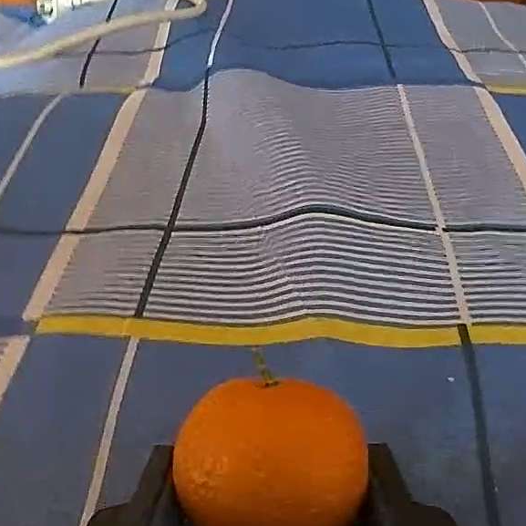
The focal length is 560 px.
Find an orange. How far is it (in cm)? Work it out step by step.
Location: (268, 455)
Edges: (179, 430), (360, 503)
Span in pixels = sqrt((360 - 179)^2 + (503 - 430)^2) = 195 px
Physical span ≈ 3.7 cm
Distance from the camera = focal length * physical span / span in pixels = 560 * 3.7 / 195 = 10.6 cm
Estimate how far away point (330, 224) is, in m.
0.185
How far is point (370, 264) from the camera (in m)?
0.170
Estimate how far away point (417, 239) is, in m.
0.178
